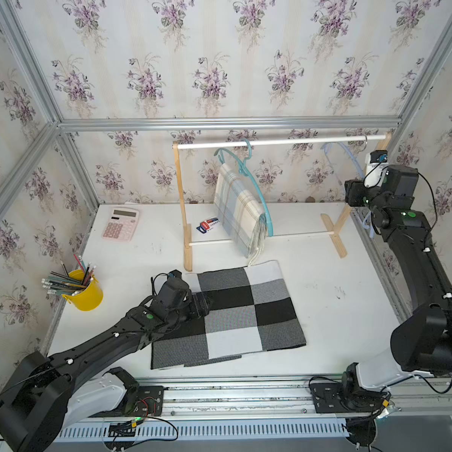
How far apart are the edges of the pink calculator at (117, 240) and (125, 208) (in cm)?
14.0
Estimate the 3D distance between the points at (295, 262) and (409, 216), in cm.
49.6
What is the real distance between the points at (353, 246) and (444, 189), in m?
0.346
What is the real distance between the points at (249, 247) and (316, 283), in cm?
28.1
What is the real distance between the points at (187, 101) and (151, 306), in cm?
68.1
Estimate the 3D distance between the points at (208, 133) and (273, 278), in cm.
58.3
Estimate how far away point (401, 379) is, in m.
0.541
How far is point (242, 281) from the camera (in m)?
0.983
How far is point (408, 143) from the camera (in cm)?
97.2
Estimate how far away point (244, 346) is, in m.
0.836
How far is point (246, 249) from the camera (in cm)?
94.2
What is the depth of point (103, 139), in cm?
104.2
